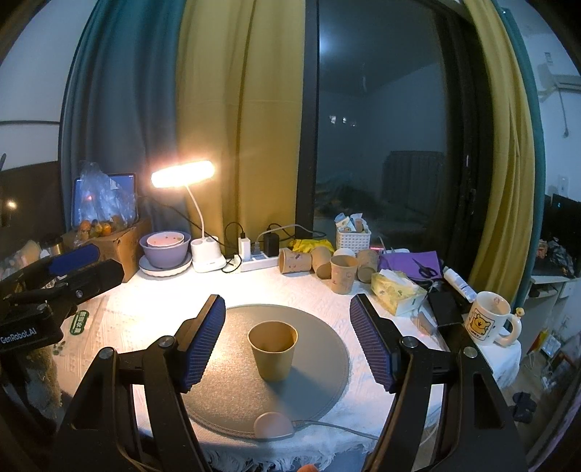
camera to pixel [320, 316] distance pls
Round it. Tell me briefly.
Roughly 46 cm.
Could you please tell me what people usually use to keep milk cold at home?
A refrigerator.
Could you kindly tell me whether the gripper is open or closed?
It is open.
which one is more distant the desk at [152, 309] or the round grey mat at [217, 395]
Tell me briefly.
The desk, I'd say.
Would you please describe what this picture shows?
A black two-fingered gripper reaches over a cluttered white table holding a tan cup on a round grey mat, with a lamp, more cups and a mug around it, in front of a dark window with blue and yellow curtains.
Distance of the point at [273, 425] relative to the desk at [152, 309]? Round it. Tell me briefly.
Looks like 37 cm.
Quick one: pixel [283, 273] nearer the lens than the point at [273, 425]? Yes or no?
no
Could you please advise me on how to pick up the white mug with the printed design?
By its handle, keeping it upright.
